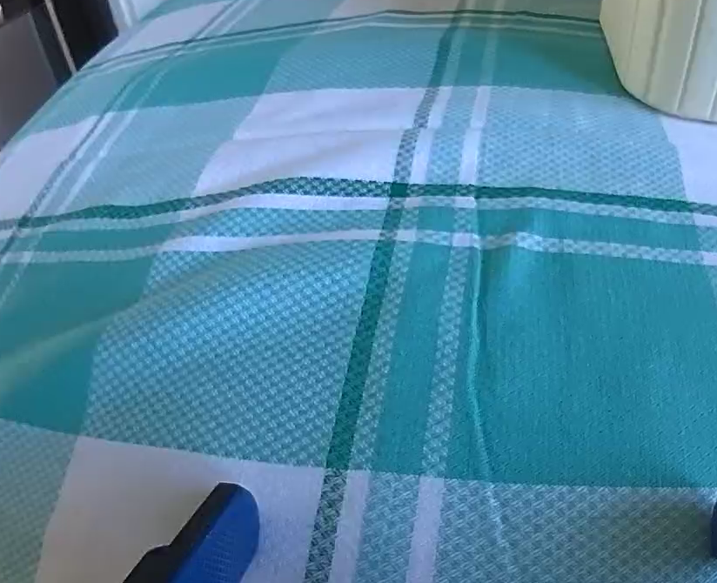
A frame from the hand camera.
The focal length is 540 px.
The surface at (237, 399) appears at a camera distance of 13.3 cm.
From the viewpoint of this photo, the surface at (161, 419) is 13.4 cm away.
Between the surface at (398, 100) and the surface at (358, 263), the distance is 9.4 cm.
